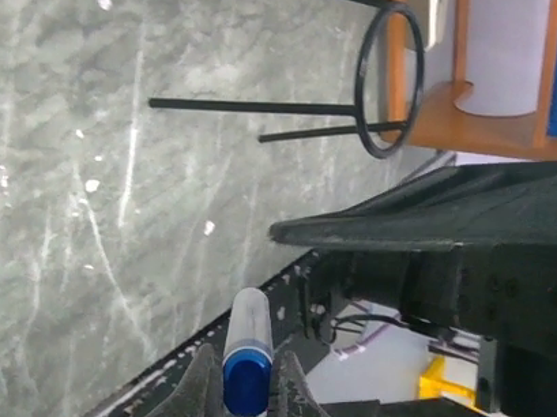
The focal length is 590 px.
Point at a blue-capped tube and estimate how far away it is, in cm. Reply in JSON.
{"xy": [243, 397], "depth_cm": 10.4}
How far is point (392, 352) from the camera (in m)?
0.762
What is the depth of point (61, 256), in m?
0.320
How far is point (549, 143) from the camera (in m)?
0.509
